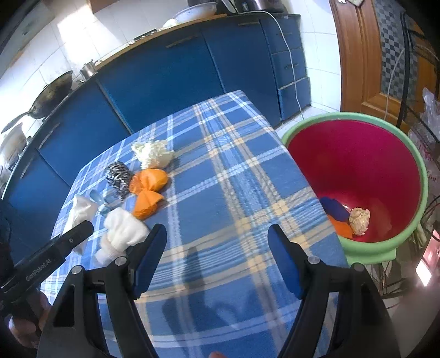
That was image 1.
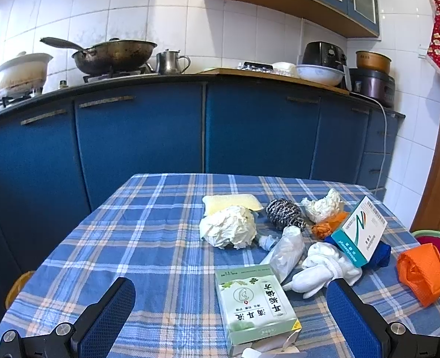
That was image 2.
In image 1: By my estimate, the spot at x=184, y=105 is 67 cm from the camera.
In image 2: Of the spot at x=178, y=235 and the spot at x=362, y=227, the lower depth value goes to the spot at x=362, y=227.
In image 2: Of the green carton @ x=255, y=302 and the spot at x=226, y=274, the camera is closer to the green carton @ x=255, y=302.
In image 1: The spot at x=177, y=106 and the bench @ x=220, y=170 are 58 cm apart.
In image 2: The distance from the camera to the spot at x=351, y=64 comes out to 134 cm.
